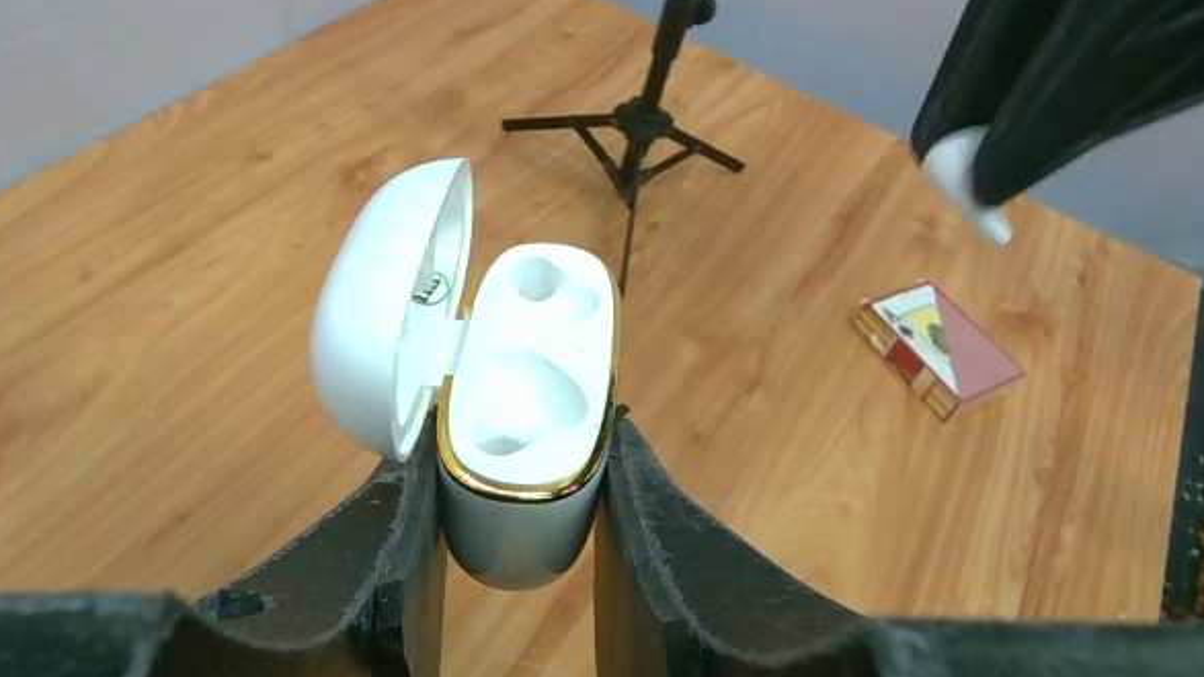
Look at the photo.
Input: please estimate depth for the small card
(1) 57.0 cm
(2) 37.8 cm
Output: 1
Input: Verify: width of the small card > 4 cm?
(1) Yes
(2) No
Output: 1
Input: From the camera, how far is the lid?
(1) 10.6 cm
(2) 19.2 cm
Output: 1
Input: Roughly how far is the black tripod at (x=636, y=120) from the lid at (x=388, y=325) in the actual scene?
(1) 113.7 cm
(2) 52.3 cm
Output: 2
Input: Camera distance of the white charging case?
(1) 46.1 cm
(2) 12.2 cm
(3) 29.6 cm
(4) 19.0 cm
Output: 2
